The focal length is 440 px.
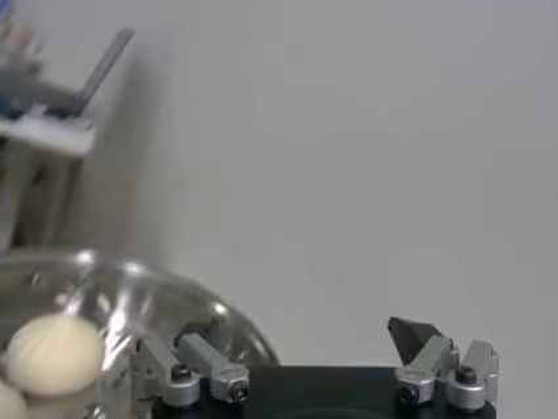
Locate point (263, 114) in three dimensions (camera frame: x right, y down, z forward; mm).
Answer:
(-26, -159, 743)

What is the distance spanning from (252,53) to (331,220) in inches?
14.07

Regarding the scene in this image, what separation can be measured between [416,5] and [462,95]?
14.6 centimetres

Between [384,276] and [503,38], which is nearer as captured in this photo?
[503,38]

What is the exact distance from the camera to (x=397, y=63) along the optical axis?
1.844 feet

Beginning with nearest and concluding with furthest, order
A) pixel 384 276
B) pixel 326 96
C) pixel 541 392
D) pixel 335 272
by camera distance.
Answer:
pixel 541 392 → pixel 384 276 → pixel 335 272 → pixel 326 96

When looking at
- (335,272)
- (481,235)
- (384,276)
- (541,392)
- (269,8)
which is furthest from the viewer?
(269,8)

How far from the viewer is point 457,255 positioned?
1.525 ft

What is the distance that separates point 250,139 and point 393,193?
1.013 ft

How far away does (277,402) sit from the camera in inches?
5.54

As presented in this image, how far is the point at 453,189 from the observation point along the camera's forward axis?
0.479 metres

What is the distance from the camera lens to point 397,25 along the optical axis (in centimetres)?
57.0

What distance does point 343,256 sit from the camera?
59.5 cm

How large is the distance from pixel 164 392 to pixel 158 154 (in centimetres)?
93.2

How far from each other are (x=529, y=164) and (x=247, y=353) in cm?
32.7

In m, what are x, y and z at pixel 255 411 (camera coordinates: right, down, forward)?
(-0.007, 0.064, 0.136)

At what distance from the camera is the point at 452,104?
49.3cm

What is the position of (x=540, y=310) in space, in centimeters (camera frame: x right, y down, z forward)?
(24.3, 9.4, 39.3)

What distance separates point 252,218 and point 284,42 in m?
0.295

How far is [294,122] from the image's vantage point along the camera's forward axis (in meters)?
0.687

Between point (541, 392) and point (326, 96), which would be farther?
point (326, 96)

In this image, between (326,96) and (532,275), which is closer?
(532,275)

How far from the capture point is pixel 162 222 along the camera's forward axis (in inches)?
38.24
